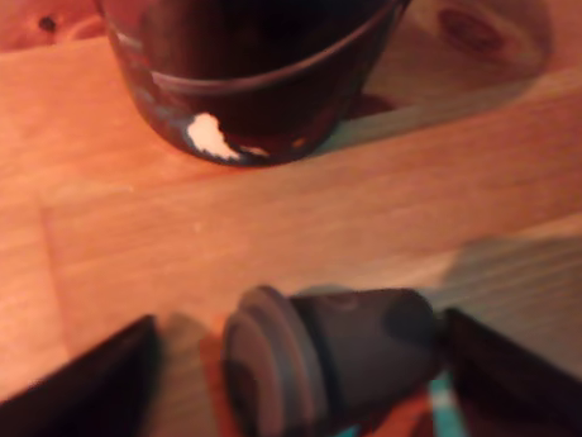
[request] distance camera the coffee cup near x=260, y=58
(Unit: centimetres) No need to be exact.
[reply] 11
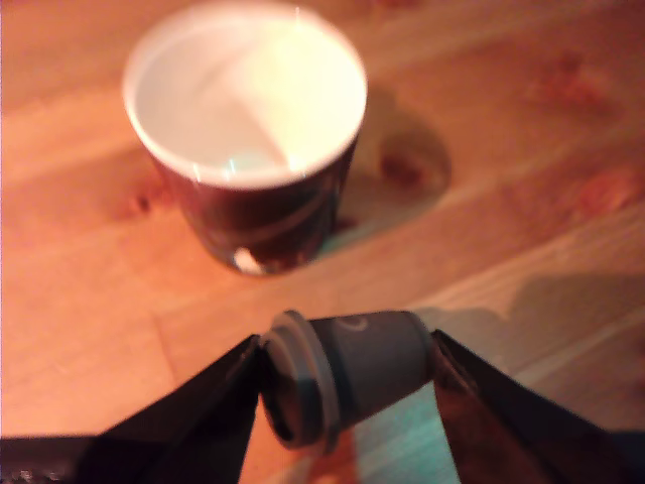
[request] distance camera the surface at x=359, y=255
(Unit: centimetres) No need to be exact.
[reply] 22
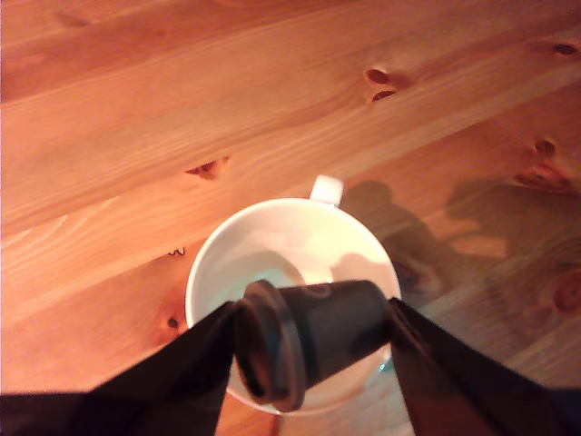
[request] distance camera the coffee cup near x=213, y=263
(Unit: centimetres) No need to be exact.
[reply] 17
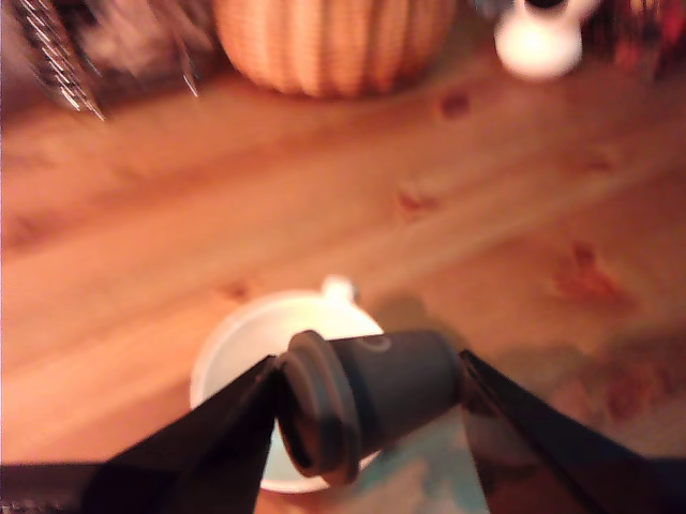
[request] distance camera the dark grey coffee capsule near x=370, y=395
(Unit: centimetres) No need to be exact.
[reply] 11
